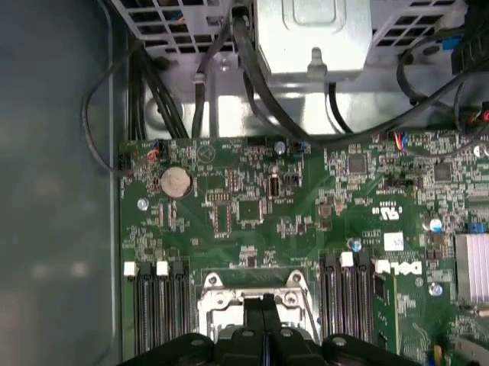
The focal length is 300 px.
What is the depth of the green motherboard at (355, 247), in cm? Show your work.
Actual size ≈ 23.7 cm
Edge pixels: (121, 247), (482, 247)
Size in the image = 482 − 121 = 361 px
Depth = focal length × actual size / size in the image = 300 × 23.7 / 361 = 19.7 cm
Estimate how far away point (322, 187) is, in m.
0.205
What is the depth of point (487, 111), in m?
0.199
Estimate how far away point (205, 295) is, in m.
0.200
